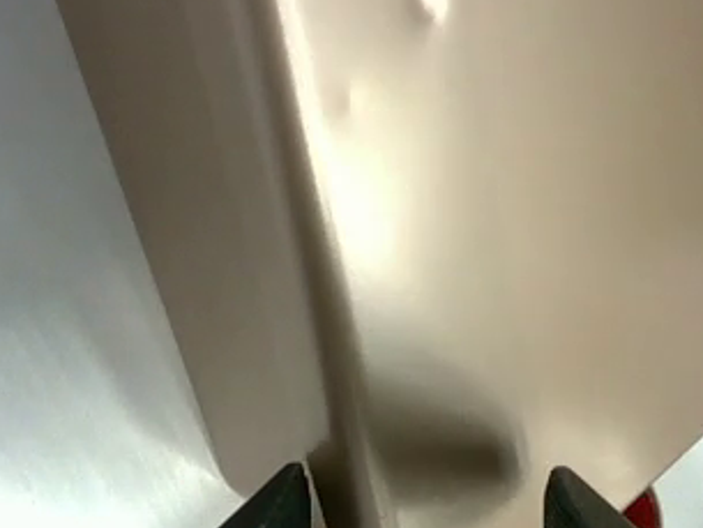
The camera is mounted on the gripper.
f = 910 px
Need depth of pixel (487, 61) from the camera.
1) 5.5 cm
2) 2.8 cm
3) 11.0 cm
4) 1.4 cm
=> 3
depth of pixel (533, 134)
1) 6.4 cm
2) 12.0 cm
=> 2
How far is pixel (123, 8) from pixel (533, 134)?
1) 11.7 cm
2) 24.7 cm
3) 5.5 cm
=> 3
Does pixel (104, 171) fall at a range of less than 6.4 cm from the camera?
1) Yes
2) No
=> 2
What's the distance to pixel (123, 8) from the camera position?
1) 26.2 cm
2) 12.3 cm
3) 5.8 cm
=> 2
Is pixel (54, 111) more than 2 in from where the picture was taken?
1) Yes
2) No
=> 1
